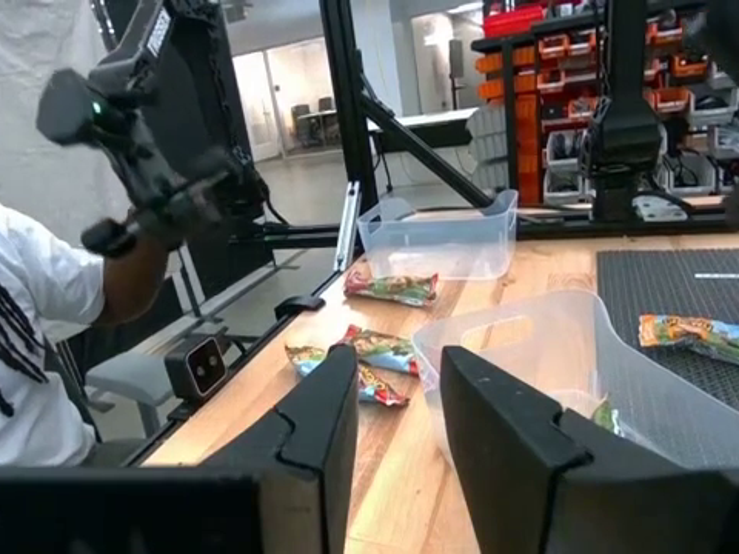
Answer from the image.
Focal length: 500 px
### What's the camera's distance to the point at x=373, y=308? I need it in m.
0.59

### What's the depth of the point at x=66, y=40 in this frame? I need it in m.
2.30

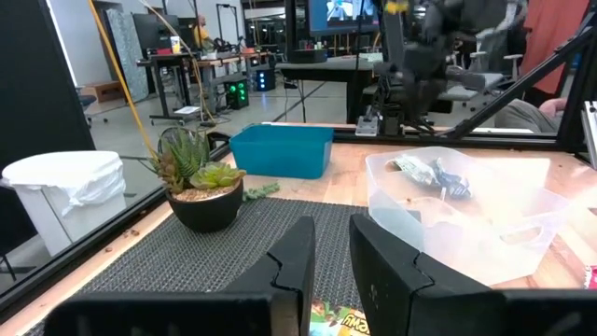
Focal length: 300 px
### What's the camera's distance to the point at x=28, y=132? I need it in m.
1.78

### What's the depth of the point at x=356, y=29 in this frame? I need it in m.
1.29

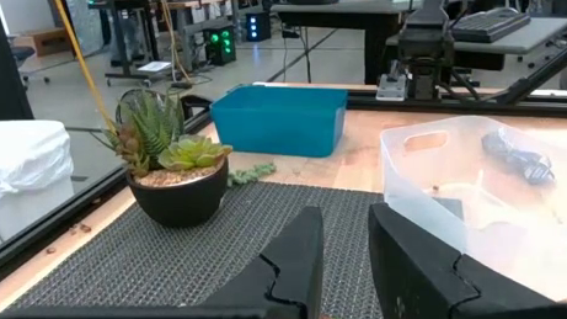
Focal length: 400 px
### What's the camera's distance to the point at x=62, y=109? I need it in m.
3.59

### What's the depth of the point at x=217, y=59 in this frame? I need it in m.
4.55

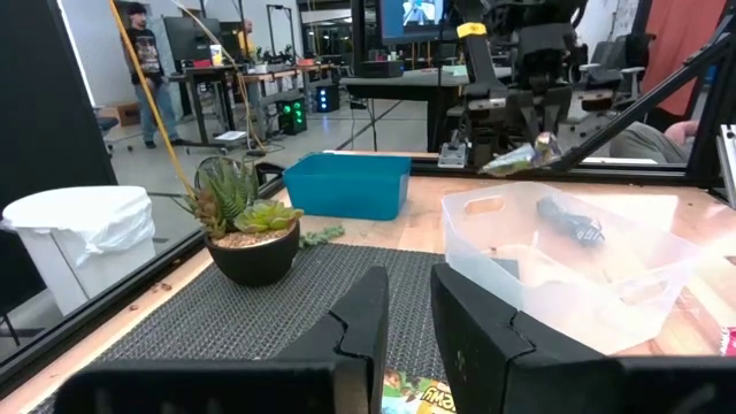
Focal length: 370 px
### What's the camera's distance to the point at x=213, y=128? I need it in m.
4.27

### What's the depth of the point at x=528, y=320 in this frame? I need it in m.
0.07

